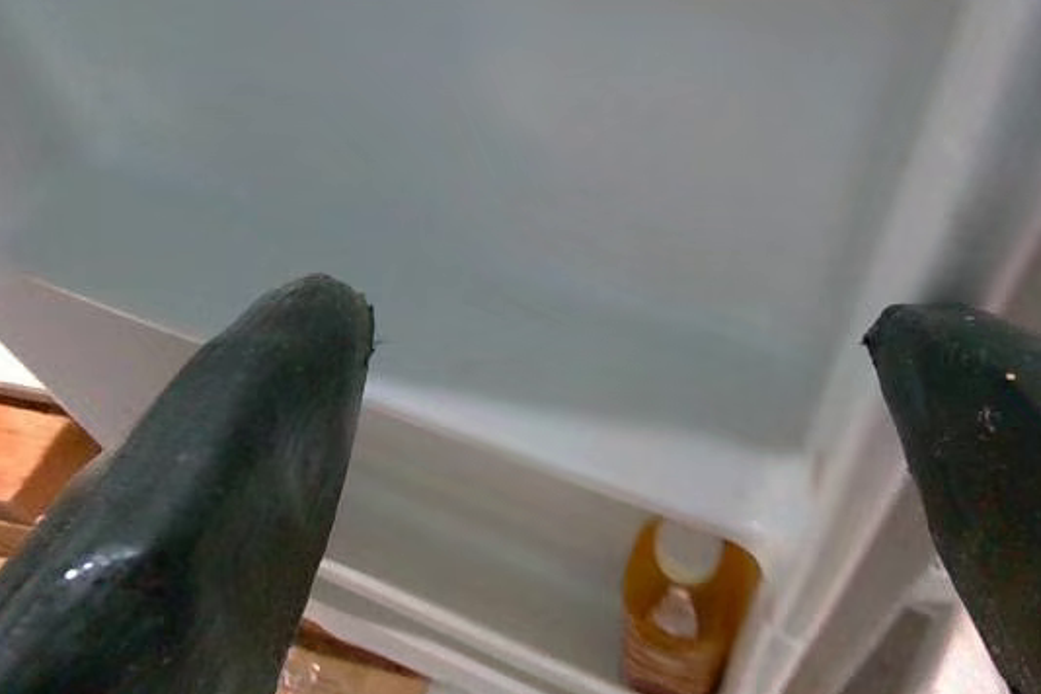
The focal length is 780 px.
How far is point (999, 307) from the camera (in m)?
0.104
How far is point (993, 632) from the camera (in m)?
0.076
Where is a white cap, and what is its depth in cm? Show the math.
Location: (689, 554)
Edge pixels: (655, 546), (716, 567)
Size in the image = sqrt((716 - 655)^2 + (567 - 546)^2) = 65 px
Real size ≈ 3.0 cm
Depth = focal length * real size / size in the image = 780 * 3.0 / 65 = 36.0 cm
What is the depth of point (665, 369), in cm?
23.9
